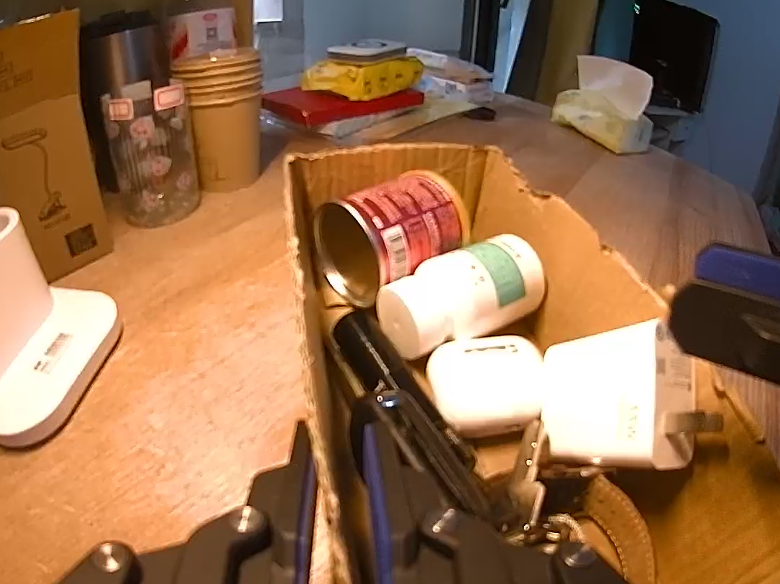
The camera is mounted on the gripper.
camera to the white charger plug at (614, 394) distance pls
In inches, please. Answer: 4.7 in
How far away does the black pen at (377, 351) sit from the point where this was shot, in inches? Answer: 7.0 in
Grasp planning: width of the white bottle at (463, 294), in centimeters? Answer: 4.0 cm
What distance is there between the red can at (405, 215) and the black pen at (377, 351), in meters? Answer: 0.066 m
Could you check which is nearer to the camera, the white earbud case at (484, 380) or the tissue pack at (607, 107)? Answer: the white earbud case
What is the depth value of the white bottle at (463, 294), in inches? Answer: 7.0 in
